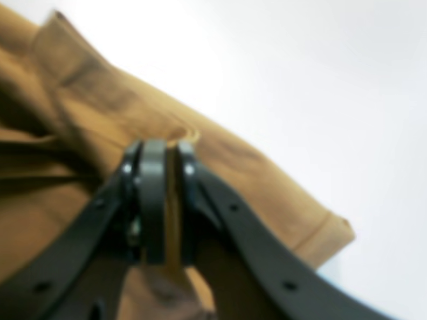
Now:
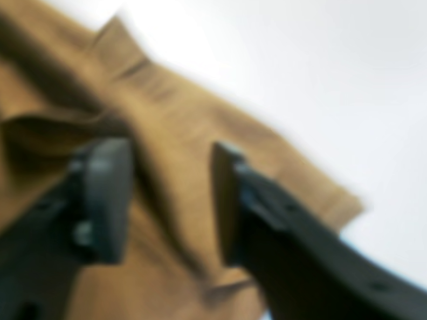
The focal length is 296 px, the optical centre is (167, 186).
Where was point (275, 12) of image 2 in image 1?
[274, 11]
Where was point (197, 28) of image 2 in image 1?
[186, 28]
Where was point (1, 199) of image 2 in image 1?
out of view
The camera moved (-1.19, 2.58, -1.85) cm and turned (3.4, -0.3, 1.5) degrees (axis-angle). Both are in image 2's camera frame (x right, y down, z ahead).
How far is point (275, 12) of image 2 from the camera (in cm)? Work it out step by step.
Match in image 1: (274, 11)
Lens distortion: small
Corrected for the turn = (274, 11) rotated by (-3.4, 0.3, -1.5) degrees = (268, 31)
Shift in y = 31 - 12 = 19 px
Pixels from centre = 31 - 186 = -155 px
Depth = (focal length * move down - pixels from centre * move ahead) / shift = (296 * 2.58 - (-155) * (-1.85)) / 19 = (763.68 - 286.75) / 19 = 476.93 / 19 = 25.1 cm
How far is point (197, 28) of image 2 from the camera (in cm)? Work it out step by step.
Match in image 1: (186, 28)
Lens distortion: small
Corrected for the turn = (186, 28) rotated by (-3.4, 0.3, -1.5) degrees = (183, 49)
Shift in y = 49 - 28 = 21 px
Pixels from centre = 49 - 186 = -137 px
Depth = (focal length * move down - pixels from centre * move ahead) / shift = (296 * 2.58 - (-137) * (-1.85)) / 21 = (763.68 - 253.45) / 21 = 510.23 / 21 = 24.3 cm
